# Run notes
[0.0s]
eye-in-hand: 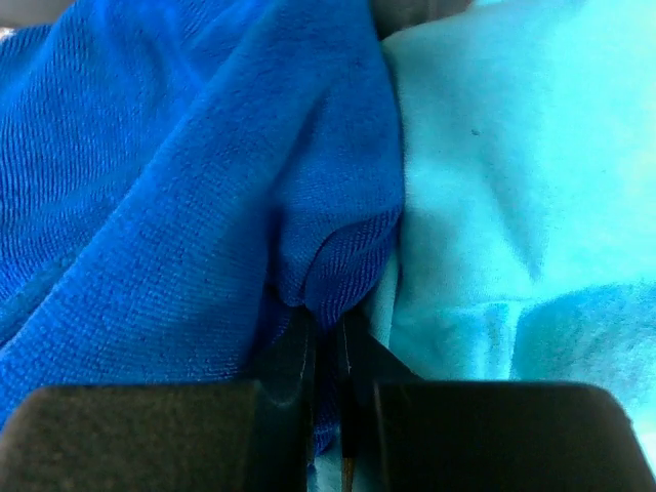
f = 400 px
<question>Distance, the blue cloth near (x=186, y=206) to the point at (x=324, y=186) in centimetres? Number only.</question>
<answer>4.3</answer>
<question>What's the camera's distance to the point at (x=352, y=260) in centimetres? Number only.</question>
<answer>12.9</answer>
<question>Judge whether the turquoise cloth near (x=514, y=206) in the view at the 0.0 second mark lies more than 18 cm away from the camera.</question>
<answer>No</answer>
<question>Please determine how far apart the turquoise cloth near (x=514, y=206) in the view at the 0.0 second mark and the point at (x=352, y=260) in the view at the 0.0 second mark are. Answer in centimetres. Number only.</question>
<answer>5.3</answer>
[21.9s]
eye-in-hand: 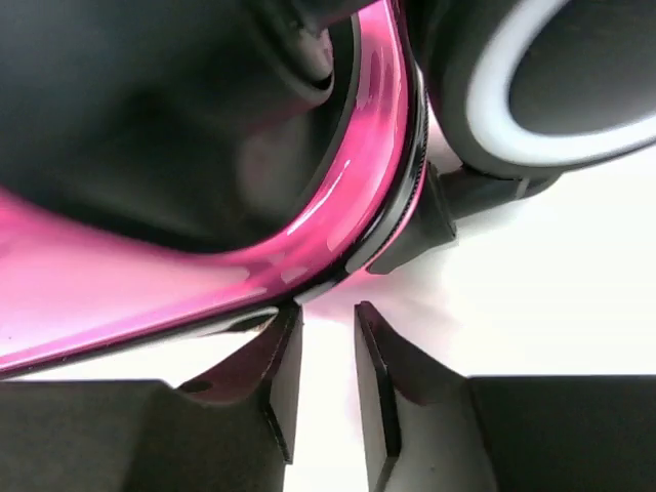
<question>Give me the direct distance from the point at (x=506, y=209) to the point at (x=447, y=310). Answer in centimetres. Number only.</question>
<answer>6.4</answer>
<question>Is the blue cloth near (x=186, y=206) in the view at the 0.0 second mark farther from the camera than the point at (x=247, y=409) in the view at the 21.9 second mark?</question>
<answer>Yes</answer>
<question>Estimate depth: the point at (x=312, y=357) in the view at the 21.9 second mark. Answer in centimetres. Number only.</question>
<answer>25.5</answer>
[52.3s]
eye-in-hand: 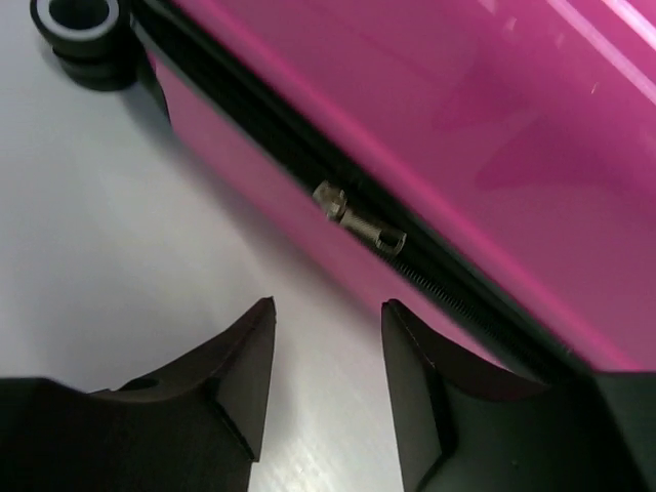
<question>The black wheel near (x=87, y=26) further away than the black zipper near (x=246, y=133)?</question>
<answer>Yes</answer>
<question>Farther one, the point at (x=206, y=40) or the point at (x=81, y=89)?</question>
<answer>point at (x=81, y=89)</answer>
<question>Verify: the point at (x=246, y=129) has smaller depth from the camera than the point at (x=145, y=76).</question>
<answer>Yes</answer>
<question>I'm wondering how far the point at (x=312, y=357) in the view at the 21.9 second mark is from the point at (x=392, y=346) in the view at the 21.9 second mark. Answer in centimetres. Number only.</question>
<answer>16.6</answer>
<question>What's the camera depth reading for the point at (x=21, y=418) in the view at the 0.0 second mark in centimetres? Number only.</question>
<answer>3.2</answer>
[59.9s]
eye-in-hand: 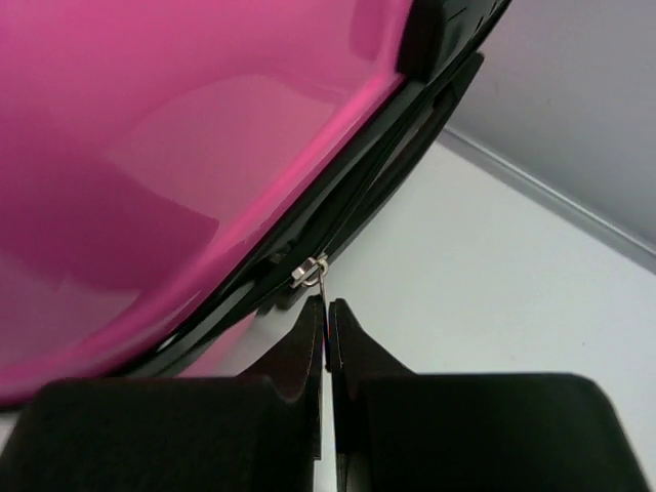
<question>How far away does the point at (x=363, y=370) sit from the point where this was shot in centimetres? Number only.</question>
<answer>8.3</answer>
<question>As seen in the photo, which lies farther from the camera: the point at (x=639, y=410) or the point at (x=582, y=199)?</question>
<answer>point at (x=582, y=199)</answer>
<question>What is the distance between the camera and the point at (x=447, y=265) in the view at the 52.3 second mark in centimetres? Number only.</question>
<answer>17.1</answer>
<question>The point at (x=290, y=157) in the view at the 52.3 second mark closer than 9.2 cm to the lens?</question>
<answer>No</answer>
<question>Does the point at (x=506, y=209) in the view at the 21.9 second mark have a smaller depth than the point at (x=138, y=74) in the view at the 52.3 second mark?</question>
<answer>Yes</answer>
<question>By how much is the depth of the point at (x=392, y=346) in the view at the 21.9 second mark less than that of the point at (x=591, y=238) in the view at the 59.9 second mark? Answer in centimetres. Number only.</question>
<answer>22.6</answer>
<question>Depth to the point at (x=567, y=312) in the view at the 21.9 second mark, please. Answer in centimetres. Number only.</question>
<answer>20.0</answer>
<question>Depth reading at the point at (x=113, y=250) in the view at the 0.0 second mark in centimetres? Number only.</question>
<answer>11.4</answer>
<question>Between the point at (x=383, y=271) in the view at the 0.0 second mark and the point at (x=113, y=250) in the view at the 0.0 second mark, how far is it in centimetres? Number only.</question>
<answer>8.2</answer>
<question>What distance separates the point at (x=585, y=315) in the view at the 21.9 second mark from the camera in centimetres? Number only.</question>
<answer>19.6</answer>
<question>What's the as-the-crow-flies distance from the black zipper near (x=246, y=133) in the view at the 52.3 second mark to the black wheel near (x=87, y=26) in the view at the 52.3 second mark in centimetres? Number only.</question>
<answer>15.9</answer>
